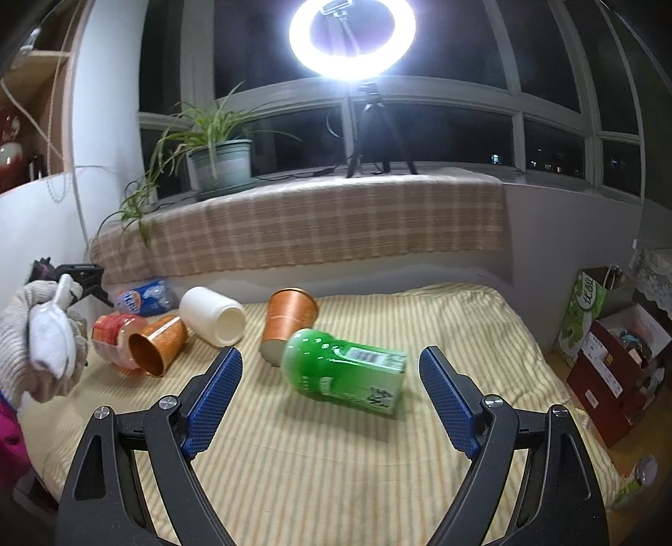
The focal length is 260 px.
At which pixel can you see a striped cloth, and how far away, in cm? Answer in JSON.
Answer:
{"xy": [378, 462], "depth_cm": 17.8}

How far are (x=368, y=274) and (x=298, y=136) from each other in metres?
0.896

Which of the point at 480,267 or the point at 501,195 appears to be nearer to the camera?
the point at 501,195

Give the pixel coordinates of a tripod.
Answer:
(353, 38)

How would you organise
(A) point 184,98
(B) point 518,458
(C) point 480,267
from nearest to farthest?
(B) point 518,458, (C) point 480,267, (A) point 184,98

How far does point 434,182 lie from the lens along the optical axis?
1.226 ft

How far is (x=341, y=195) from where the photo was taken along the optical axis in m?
0.392

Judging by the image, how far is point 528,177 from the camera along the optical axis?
0.984 m

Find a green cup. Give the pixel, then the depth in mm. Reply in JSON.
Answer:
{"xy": [345, 371], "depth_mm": 221}

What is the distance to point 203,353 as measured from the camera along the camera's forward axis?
1.102 ft

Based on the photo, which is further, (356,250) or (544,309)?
(544,309)

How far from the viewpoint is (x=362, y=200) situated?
1.290 ft

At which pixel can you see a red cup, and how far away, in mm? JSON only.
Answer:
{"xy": [111, 336], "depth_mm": 263}

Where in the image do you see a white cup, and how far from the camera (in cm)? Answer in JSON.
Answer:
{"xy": [211, 315], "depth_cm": 31.6}

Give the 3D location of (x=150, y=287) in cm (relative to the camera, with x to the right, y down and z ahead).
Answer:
(-37.2, 1.7, 43.8)

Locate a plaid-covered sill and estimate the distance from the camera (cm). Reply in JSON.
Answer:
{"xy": [303, 227], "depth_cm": 41.5}

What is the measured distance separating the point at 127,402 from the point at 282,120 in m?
1.176

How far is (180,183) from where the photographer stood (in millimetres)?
1014

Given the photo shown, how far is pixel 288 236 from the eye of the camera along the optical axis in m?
0.422

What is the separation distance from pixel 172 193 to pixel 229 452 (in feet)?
3.676

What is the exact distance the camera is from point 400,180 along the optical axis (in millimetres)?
381

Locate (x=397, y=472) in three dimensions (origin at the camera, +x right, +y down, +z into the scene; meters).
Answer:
(0.055, 0.161, 0.165)

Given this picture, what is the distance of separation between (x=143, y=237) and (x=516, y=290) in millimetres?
804
